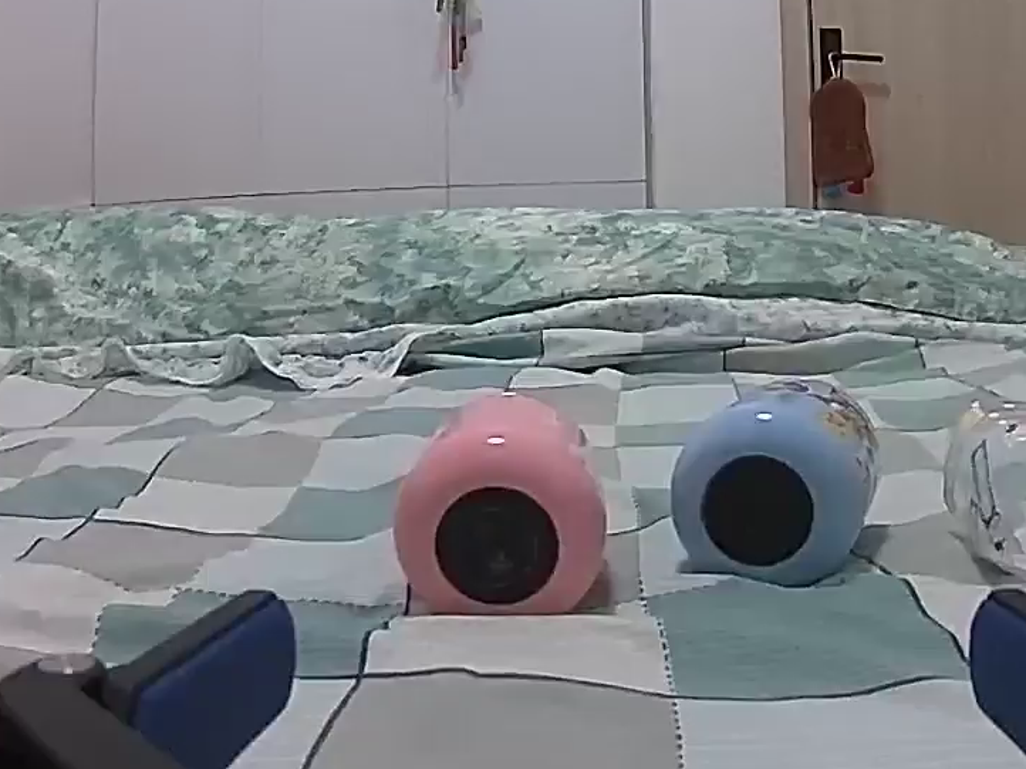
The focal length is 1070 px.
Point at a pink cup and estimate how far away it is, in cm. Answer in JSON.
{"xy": [500, 523], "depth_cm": 38.2}
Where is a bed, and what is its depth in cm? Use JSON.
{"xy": [500, 755], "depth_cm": 26.8}
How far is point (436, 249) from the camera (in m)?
1.167
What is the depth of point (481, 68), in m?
2.243
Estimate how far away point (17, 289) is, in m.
1.126
